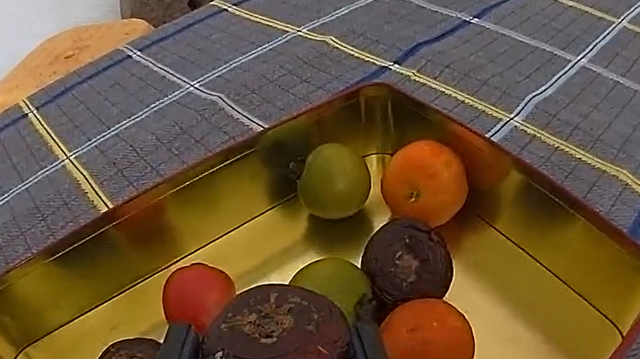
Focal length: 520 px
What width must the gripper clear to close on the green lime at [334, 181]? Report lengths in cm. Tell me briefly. About 3.3 cm across.
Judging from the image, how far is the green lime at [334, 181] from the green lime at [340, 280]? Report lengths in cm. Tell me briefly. Somewhere around 6.0 cm.
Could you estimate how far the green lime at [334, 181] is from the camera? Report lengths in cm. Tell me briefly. Around 23.7 cm.
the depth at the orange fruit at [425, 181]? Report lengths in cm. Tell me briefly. It's roughly 22.3 cm from the lens.
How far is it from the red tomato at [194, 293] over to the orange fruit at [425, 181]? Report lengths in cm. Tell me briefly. It comes to 11.1 cm.
